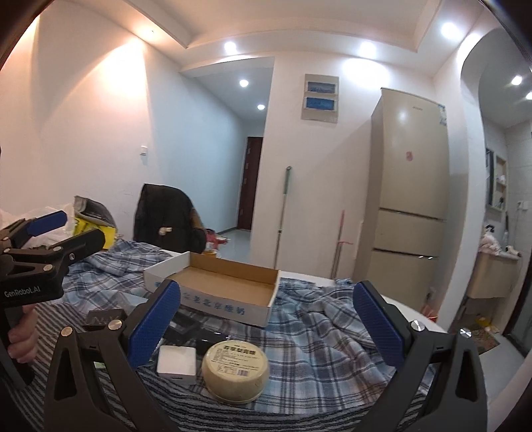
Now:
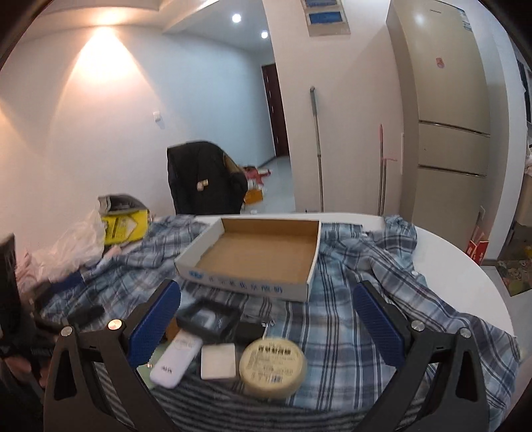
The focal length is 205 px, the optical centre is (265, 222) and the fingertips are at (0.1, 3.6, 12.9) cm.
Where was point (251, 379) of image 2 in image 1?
[217, 371]
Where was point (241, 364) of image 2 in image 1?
[206, 359]
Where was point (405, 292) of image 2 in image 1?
[355, 327]
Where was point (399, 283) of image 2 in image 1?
[349, 320]
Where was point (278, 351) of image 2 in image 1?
[243, 350]
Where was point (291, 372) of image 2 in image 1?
[257, 368]
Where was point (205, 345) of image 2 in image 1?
[165, 345]
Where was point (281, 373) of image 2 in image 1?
[247, 368]
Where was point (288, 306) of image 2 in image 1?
[247, 329]
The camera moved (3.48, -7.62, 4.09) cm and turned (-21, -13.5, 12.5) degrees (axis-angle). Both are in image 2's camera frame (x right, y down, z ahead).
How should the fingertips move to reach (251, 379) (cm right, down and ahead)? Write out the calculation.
Same point in image 1: (217, 371)
Lens distortion: too large to triangulate
Depth ≈ 15.9 cm
Right of the camera ≈ -1.3 cm
Down from the camera ≈ 15.7 cm
From the fingertips = (right, down, depth) − fingertips = (-1.3, 15.7, 15.9) − (0.1, 3.6, 12.9) = (-1.4, 12.1, 3.0) cm
Between the fingers? no
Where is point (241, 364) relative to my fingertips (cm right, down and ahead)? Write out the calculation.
Same point in image 1: (206, 359)
Lens distortion: large, but it mostly cancels out here
Corrected for the turn = (206, 359) rotated by (21, 13.5, -12.5) degrees = (279, 270)
Disparity in y = 270 − 364 = -94 px
Pixels from centre = 270 − 222 = 48 px
Depth = (focal length × move down − pixels from centre × move ahead) / disparity = (205 × (-7.62) − 48 × 4.09) / (-94) = (-1562.1 − 196.32) / (-94) = -1758.42 / (-94) = 18.7 cm
Right of the camera ≈ -2.6 cm
Down from the camera ≈ 16.0 cm
From the fingertips = (right, down, depth) − fingertips = (-2.6, 16.0, 18.7) − (0.1, 3.6, 12.9) = (-2.7, 12.4, 5.8) cm
Between the fingers? no
